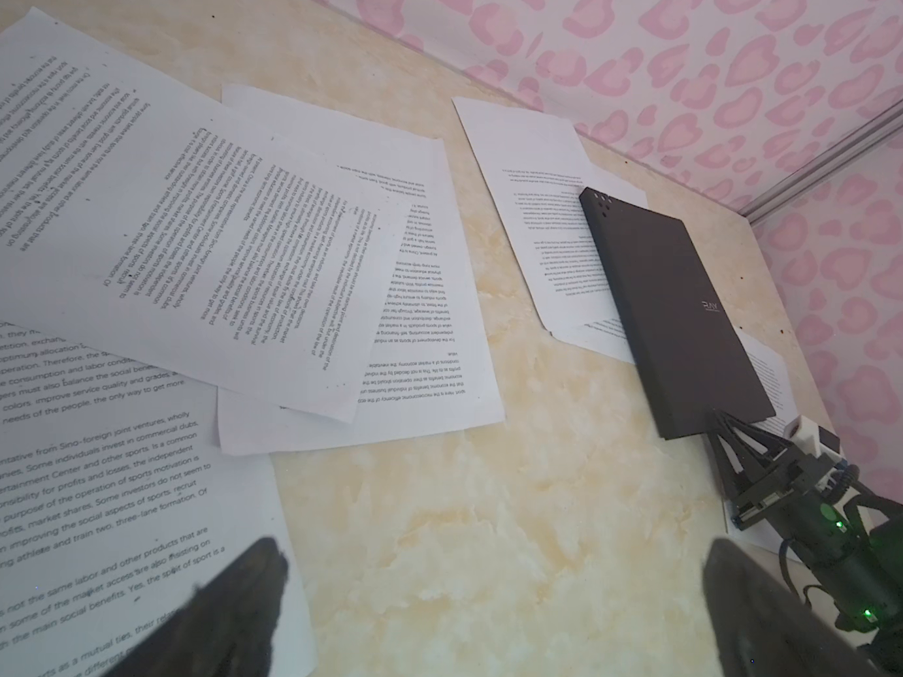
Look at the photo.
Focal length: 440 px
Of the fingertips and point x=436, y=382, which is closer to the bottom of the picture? the fingertips
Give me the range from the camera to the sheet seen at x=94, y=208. around 28.3 cm
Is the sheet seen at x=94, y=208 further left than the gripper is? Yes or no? yes
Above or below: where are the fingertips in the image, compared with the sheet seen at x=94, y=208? below
